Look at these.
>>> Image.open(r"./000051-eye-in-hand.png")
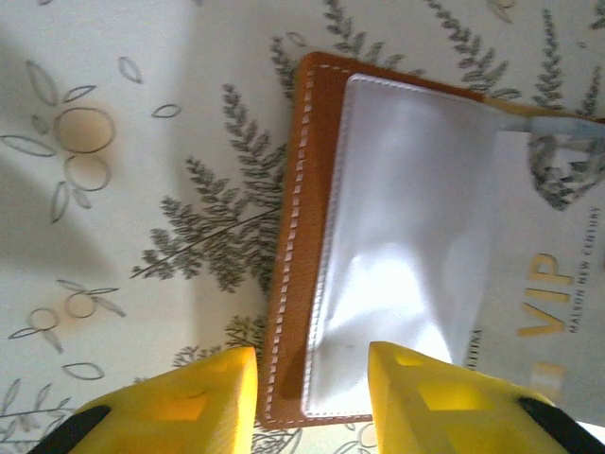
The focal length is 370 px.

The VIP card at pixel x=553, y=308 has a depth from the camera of 111mm.
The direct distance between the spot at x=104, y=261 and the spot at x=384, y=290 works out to 78mm.
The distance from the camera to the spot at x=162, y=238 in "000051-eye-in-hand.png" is 96mm.
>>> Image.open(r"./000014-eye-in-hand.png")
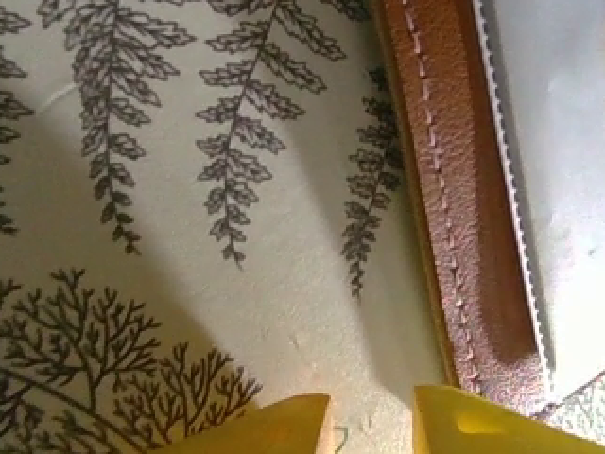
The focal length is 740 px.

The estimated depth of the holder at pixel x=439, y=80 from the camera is 88mm.
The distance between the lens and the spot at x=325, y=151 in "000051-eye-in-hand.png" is 101mm.
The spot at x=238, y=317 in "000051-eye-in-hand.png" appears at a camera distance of 103mm.
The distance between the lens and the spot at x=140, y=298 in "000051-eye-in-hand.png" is 96mm.
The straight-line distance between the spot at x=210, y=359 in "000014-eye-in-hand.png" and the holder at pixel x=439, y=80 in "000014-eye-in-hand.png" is 43mm.
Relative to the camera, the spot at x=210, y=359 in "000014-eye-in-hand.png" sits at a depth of 91mm.
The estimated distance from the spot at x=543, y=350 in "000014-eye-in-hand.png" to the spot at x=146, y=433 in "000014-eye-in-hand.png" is 57mm.
